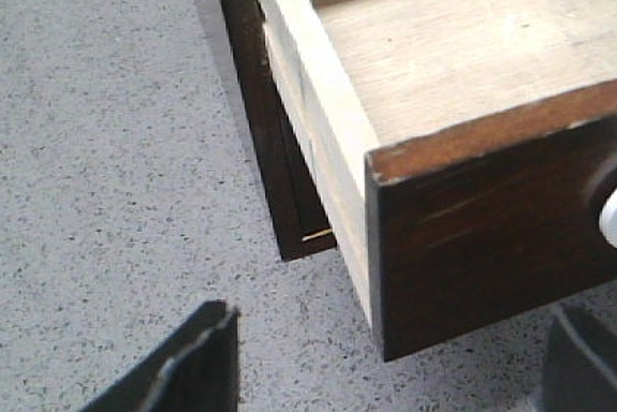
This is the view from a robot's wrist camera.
**Looking down the gripper's axis, how far ahead of the tips is the drawer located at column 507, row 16? No need to be exact.**
Something like 187mm.

**How far should you strafe to line up with the drawer? No need to be exact.**
Looks like 48mm right.

